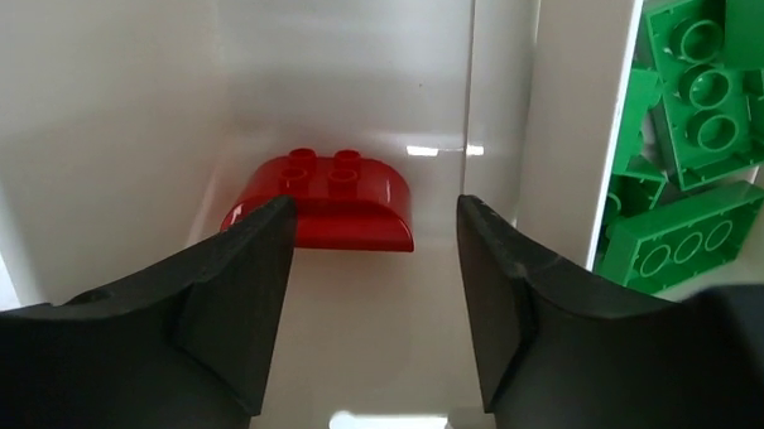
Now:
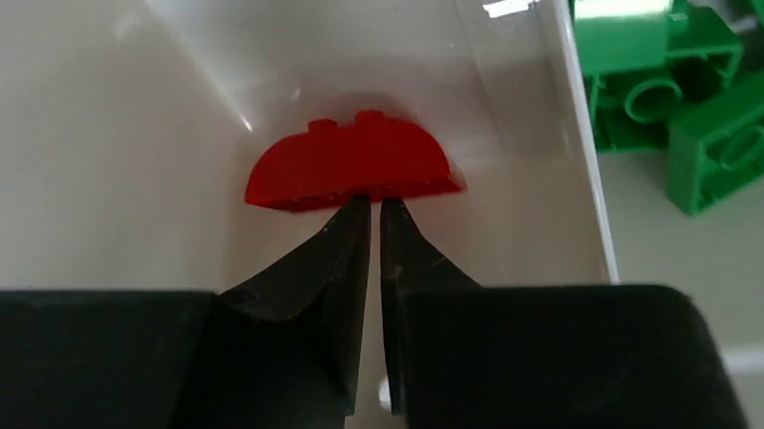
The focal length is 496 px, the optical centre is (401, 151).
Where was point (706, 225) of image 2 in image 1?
hidden
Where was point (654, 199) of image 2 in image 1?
hidden
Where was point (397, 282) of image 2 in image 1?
on the gripper
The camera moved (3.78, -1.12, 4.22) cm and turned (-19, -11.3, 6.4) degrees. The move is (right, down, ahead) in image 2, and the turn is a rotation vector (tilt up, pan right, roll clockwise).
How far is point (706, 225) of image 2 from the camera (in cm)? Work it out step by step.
Same point in image 1: hidden, so can't triangulate
Depth by eye ≈ 11.8 cm
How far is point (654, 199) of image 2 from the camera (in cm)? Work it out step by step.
Same point in image 1: hidden, so can't triangulate
Depth by eye ≈ 12.6 cm
